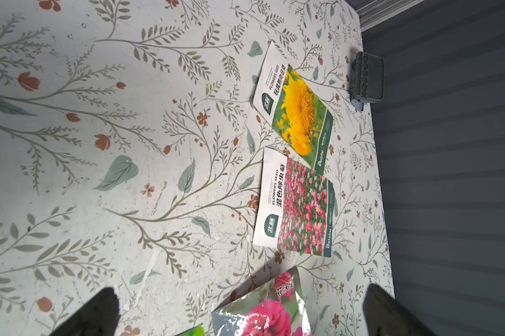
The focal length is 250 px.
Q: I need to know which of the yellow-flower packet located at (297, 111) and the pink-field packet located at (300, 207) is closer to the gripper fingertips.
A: The pink-field packet.
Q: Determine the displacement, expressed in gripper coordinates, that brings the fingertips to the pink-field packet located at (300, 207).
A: Right by 9.0 cm / down by 12.2 cm / forward by 21.5 cm.
